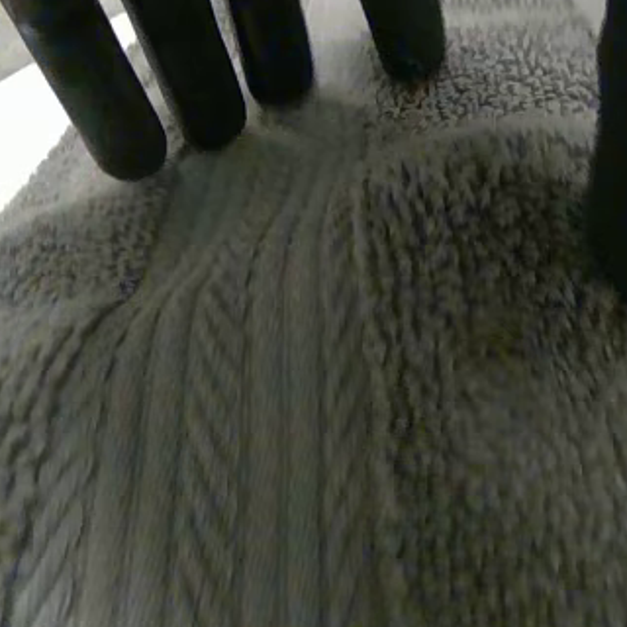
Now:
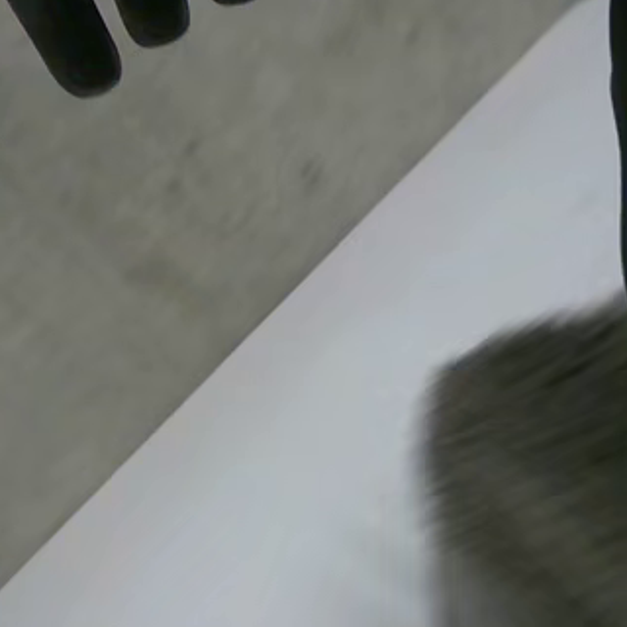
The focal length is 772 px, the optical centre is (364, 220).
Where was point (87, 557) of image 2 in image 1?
out of view
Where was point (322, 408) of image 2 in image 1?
out of view
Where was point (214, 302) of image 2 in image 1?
out of view
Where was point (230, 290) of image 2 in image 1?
out of view
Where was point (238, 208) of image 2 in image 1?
out of view
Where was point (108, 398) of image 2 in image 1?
out of view
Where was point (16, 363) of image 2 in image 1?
out of view
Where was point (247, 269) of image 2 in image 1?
out of view
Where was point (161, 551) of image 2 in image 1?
out of view
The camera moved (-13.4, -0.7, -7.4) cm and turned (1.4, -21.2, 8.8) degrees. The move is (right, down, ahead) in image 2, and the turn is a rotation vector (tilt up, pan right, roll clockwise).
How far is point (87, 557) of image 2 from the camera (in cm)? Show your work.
Match in image 1: out of view, so can't triangulate
Depth ~ 55.7 cm
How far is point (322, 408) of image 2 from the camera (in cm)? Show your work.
Match in image 1: out of view, so can't triangulate
Depth ~ 49.9 cm
